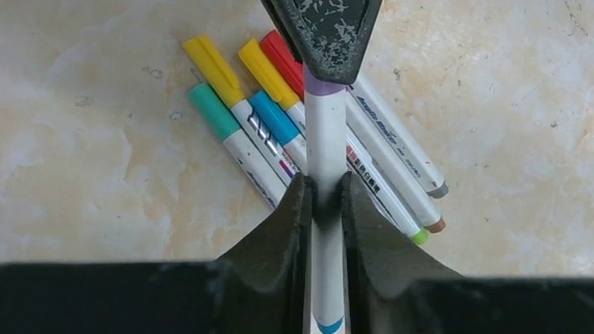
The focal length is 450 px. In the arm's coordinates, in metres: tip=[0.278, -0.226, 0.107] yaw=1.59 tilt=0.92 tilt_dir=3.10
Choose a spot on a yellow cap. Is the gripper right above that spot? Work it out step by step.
Yellow cap: pixel (200, 50)
Spot straight below the gripper: (329, 186)
Offset right in the image ≈ -0.060 m
Offset up in the image ≈ 0.062 m
Image right, in the arm's axes = (cos(yaw), sin(yaw)) = (cos(1.59), sin(1.59)) = (-0.019, 1.000)
Image up, in the arm's axes = (-sin(yaw), cos(yaw)) = (-1.000, -0.019)
Move = offset right × image right + offset up × image up = -0.060 × (-0.019, 1.000) + 0.062 × (-1.000, -0.019) = (-0.061, -0.061) m
New position = tip + move = (0.278, -0.226) + (-0.061, -0.061) = (0.217, -0.287) m
Length of the move = √((-0.061)² + (-0.061)²) = 0.086 m
Lined up (within 0.02 m)? 0.086 ≥ 0.02, so no
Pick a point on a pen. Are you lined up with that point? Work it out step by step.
Pen: pixel (219, 118)
Spot straight below the gripper: (329, 186)
Offset right in the image ≈ -0.050 m
Offset up in the image ≈ 0.028 m
Image right, in the arm's axes = (cos(yaw), sin(yaw)) = (cos(1.59), sin(1.59)) = (-0.019, 1.000)
Image up, in the arm's axes = (-sin(yaw), cos(yaw)) = (-1.000, -0.019)
Move = offset right × image right + offset up × image up = -0.050 × (-0.019, 1.000) + 0.028 × (-1.000, -0.019) = (-0.027, -0.051) m
New position = tip + move = (0.278, -0.226) + (-0.027, -0.051) = (0.251, -0.277) m
Length of the move = √((-0.027)² + (-0.051)²) = 0.058 m
Lined up (within 0.02 m)? 0.058 ≥ 0.02, so no
